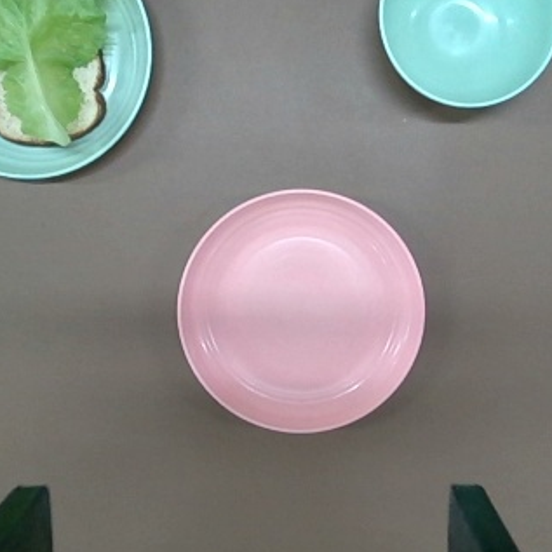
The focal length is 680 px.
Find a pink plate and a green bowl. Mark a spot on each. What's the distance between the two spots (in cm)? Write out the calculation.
Pink plate: pixel (302, 295), depth ≈ 56.5 cm
Green bowl: pixel (469, 7), depth ≈ 53.4 cm
Difference in the image plane ≈ 26.5 cm
Depth difference = 56.5 - 53.4 = 3.1 cm
Total distance = √(difference in the image plane² + depth difference²) = √(26.5² + 3.1²) = 26.7 cm
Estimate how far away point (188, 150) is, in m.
0.56
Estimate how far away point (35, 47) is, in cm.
51.4
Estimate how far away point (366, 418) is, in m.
0.57
